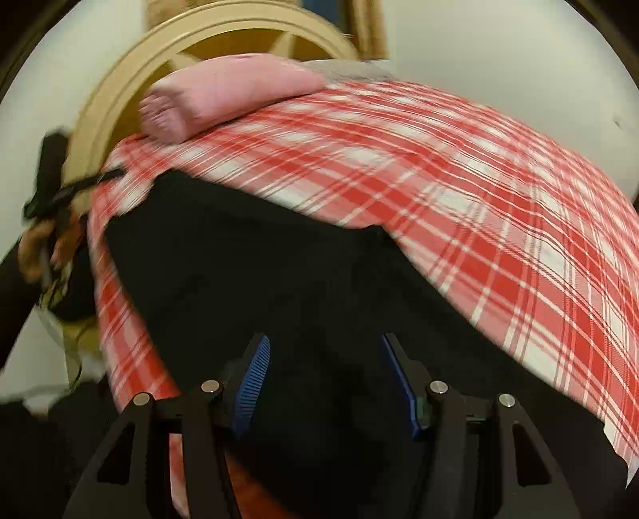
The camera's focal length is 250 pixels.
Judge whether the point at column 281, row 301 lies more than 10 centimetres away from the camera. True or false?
true

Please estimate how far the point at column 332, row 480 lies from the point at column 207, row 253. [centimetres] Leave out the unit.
22.7

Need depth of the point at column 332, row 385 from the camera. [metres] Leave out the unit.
0.150

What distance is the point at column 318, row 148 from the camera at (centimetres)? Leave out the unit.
38.5

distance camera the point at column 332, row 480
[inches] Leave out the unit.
4.5

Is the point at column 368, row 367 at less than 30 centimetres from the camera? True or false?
true

